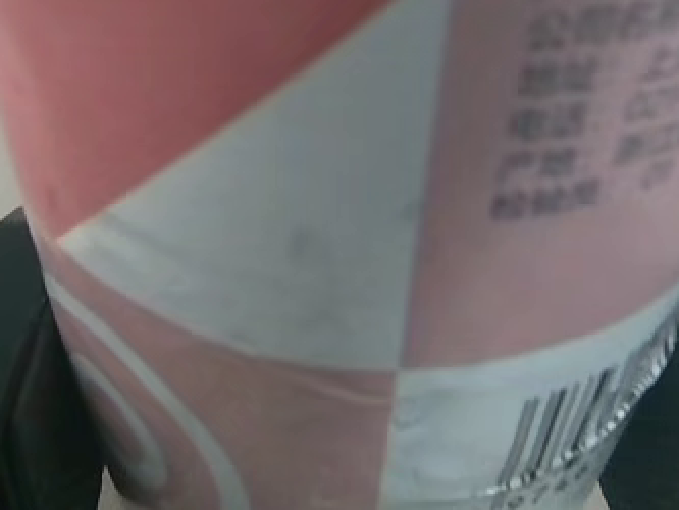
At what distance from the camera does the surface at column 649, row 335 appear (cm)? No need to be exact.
6 centimetres

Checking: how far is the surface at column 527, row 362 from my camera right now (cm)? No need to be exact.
5 centimetres

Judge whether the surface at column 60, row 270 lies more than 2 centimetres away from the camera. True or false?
true

